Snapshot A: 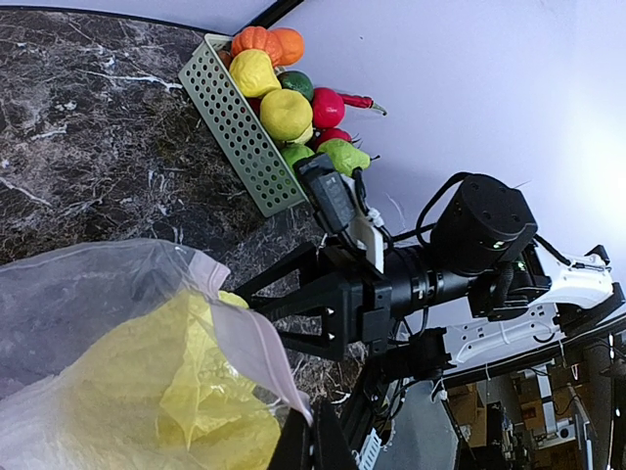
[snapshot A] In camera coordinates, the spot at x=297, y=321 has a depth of 46.7cm.
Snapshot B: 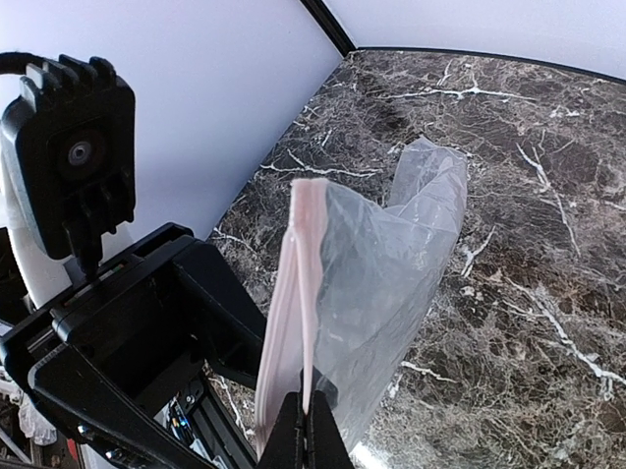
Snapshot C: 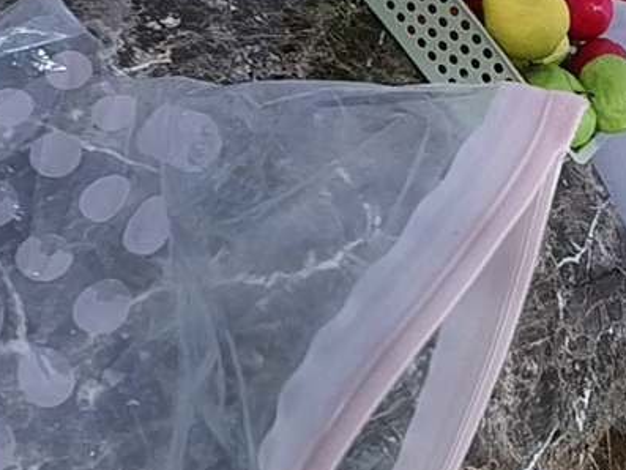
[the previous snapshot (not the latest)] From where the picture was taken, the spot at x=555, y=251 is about 29.6cm away.
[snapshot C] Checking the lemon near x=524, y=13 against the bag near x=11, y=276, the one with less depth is the bag.
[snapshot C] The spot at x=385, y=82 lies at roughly 44.6cm from the camera.
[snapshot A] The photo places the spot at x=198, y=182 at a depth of 41.8cm.
